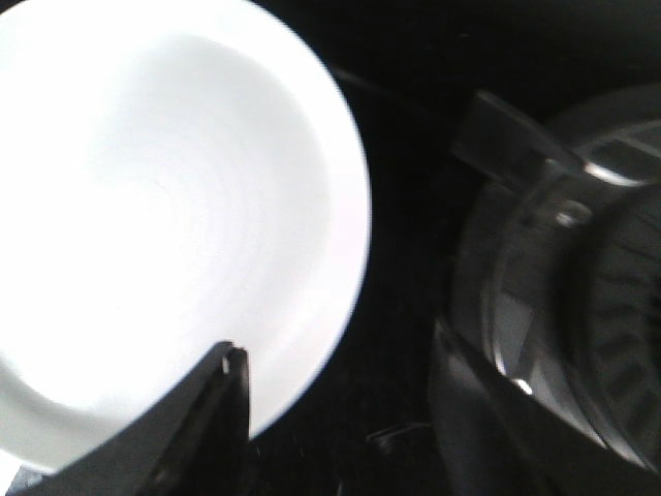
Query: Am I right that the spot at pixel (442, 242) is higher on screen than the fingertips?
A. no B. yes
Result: B
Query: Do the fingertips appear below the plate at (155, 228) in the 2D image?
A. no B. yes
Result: B
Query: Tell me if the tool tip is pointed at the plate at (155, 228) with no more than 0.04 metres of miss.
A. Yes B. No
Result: B
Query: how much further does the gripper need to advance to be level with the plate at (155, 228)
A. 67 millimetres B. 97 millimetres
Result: B
